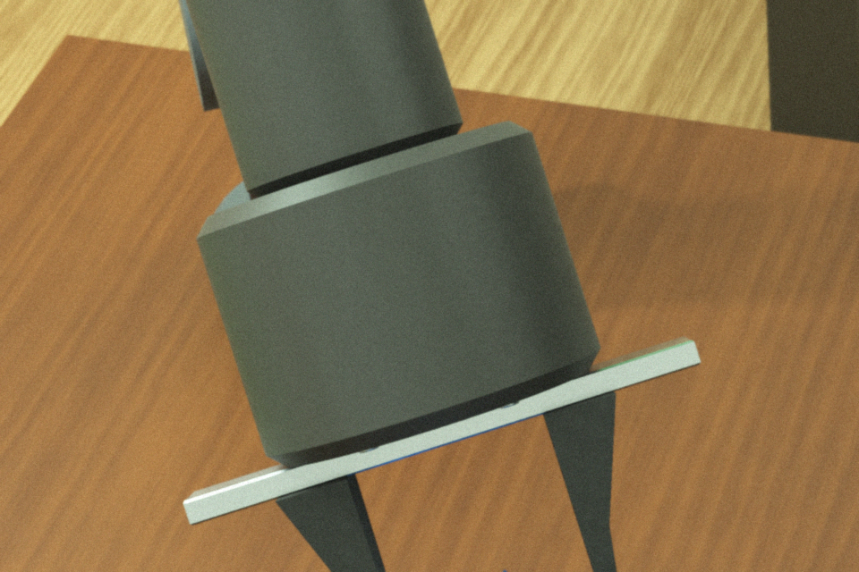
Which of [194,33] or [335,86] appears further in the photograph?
[194,33]

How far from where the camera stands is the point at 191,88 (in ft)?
4.116

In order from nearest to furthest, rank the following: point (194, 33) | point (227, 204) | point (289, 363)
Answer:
point (289, 363) → point (194, 33) → point (227, 204)

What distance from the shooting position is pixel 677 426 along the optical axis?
3.493ft

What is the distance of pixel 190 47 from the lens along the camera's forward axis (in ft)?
3.458

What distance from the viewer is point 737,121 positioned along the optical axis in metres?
2.362

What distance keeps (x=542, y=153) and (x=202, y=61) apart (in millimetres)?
217

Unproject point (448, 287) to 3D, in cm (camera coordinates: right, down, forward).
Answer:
(0.4, 0.0, 63.3)

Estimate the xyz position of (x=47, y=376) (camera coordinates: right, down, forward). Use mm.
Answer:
(-150, 36, 1123)

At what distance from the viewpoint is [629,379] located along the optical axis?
2.168ft

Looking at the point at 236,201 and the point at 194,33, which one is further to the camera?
the point at 236,201

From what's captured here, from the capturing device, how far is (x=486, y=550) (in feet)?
3.372

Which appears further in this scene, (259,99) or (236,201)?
(236,201)

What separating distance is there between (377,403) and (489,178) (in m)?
0.057

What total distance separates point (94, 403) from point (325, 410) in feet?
1.580

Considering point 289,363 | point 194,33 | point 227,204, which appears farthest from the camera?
point 227,204

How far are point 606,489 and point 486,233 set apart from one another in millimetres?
68

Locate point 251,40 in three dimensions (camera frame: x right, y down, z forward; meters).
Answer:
(-0.040, -0.056, 0.649)

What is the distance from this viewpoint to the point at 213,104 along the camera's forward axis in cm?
104.4

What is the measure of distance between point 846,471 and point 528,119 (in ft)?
0.816

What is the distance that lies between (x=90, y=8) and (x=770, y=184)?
1.503 meters

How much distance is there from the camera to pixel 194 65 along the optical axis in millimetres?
1042

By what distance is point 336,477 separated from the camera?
66.2 cm
